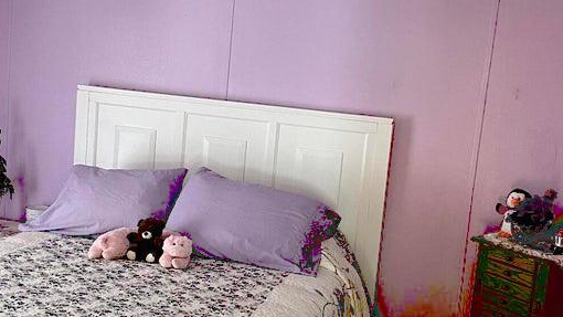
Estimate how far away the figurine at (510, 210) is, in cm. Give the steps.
Endpoints: (524, 189), (500, 234)
Actual span ≈ 22.4 cm
Span in pixels = √((524 - 500)² + (234 - 189)²) = 51 px
Focal length ≈ 850 px
Distance from the camera = focal length × actual span / span in pixels = 850 × 22.4 / 51 = 373.3 cm
